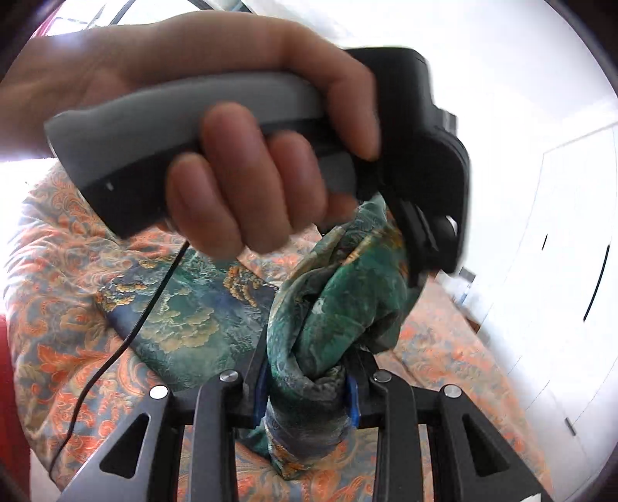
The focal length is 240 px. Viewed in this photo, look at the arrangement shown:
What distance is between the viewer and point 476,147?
1.635 meters

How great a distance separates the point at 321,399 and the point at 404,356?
1.619ft

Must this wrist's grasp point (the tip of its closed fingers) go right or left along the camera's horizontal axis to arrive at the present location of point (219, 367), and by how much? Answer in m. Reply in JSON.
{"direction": "left", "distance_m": 0.102}

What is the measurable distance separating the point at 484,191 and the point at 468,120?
75.9cm

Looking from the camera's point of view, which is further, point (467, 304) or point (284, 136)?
point (467, 304)

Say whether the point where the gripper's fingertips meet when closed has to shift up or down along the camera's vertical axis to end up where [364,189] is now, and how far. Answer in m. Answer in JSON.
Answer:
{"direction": "up", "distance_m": 0.072}

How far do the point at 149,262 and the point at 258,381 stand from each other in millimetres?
430

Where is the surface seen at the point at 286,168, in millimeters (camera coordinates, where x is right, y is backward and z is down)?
(-5, -67, -30)

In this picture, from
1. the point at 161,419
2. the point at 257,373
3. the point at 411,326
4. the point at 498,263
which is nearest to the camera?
the point at 161,419

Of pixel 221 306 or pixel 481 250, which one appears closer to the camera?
pixel 221 306

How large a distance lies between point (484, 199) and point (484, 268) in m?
0.675

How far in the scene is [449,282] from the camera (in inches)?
76.44

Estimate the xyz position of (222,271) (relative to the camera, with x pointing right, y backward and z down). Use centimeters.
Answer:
(-15.5, -43.8, 0.7)

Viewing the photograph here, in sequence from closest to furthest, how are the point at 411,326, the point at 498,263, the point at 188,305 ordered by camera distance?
the point at 188,305, the point at 411,326, the point at 498,263

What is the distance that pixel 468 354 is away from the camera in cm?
54.5

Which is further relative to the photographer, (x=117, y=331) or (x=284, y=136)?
(x=117, y=331)

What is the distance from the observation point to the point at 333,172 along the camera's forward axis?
0.282 feet

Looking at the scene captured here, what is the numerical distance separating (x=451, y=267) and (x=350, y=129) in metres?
0.100

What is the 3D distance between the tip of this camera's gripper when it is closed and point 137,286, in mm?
334

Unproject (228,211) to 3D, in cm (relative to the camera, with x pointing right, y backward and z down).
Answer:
(-2.1, -6.5, -1.6)

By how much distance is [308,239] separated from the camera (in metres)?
1.188

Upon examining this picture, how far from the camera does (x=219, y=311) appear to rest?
34.3 centimetres

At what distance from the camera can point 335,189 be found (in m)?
0.090

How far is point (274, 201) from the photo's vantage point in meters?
0.067

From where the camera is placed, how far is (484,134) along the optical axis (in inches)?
61.63

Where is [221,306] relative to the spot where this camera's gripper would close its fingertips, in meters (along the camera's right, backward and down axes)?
(-0.129, -0.224, 0.024)

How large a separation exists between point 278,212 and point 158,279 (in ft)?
1.269
